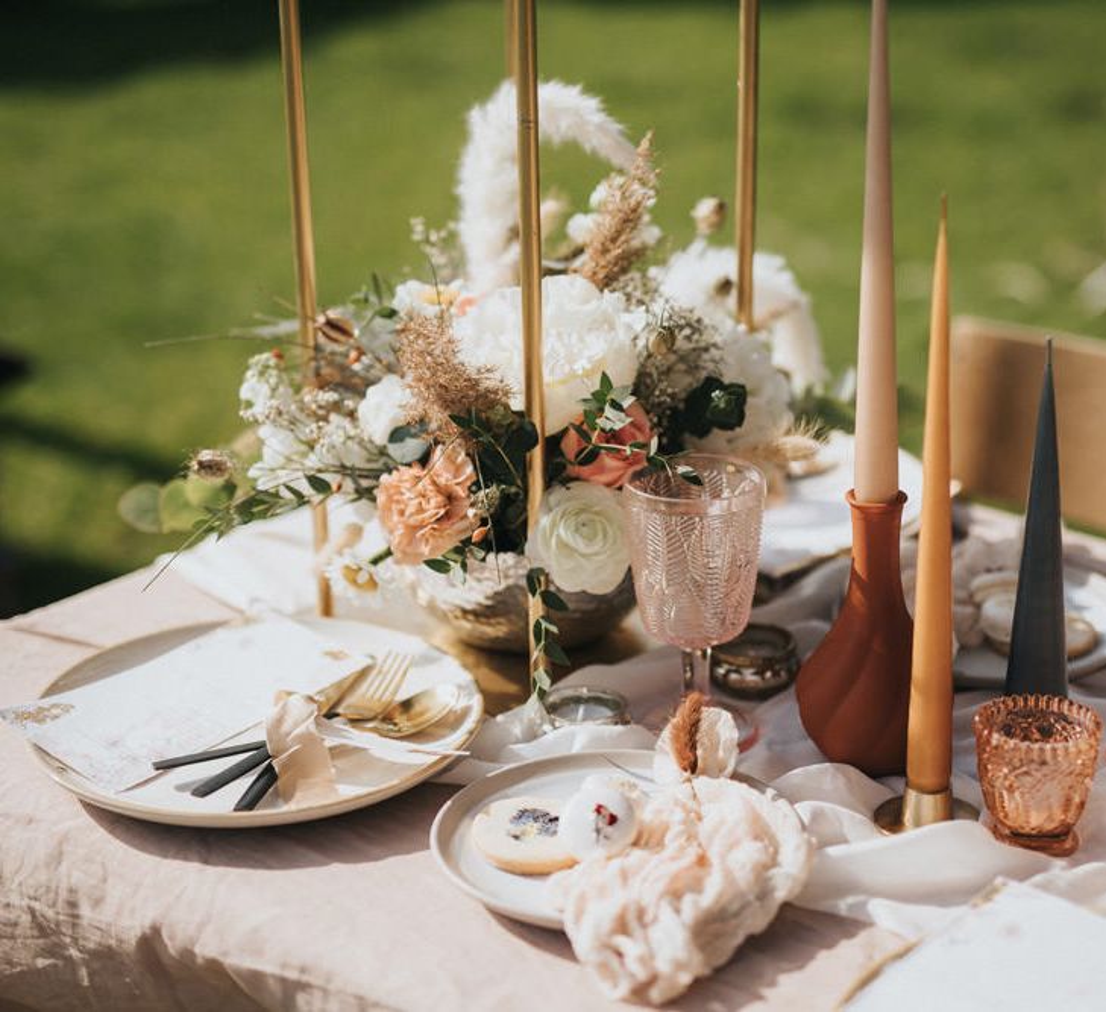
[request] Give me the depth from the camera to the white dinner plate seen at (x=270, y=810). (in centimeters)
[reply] About 118.2 centimeters from the camera.
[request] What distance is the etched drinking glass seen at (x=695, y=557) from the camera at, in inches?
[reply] The etched drinking glass seen at (x=695, y=557) sits about 47.8 inches away.
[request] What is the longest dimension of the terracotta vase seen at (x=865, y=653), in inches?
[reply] Somewhere around 5.8 inches.
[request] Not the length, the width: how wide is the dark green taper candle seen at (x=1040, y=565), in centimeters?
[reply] Just about 2.2 centimeters.
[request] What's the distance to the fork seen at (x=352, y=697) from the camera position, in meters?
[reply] Roughly 1.304 meters from the viewpoint.
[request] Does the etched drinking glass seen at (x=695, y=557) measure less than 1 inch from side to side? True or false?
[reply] False
